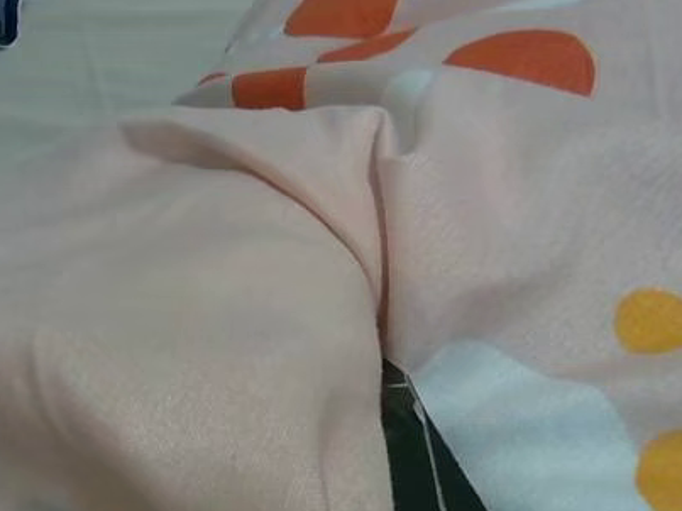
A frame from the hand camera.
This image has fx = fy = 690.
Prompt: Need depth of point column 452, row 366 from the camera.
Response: 10.3 cm

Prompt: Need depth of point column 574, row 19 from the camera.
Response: 13.9 cm

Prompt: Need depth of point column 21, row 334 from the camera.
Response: 7.0 cm

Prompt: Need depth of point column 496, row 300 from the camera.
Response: 10.5 cm

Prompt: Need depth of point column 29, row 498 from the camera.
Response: 7.5 cm

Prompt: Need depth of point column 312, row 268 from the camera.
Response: 9.5 cm

